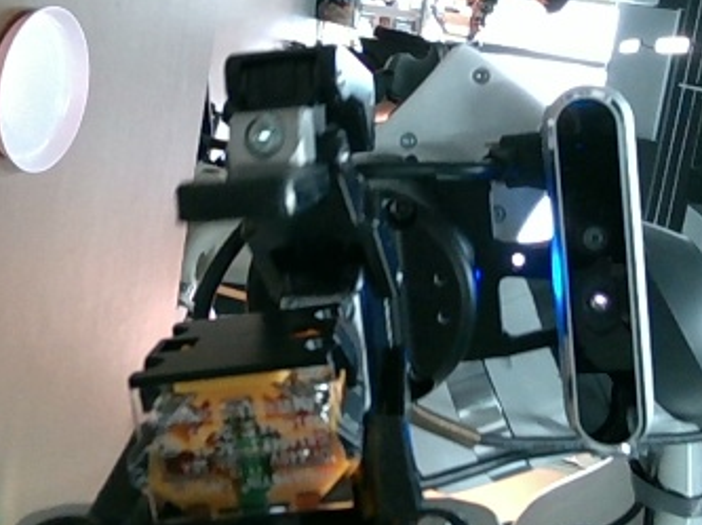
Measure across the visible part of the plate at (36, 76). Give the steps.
Real size ≈ 18.4 cm
Edge pixels: (37, 9), (37, 171)
Size in the image = 171 - 9 = 162 px
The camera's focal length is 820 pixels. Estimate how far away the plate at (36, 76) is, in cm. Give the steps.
Depth = focal length × real size / size in the image = 820 × 18.4 / 162 = 93.1 cm
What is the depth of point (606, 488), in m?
0.502
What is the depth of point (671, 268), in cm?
37.9
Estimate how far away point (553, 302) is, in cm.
28.8
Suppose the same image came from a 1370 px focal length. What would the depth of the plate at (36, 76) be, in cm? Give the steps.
Depth = focal length × real size / size in the image = 1370 × 18.4 / 162 = 155.6 cm
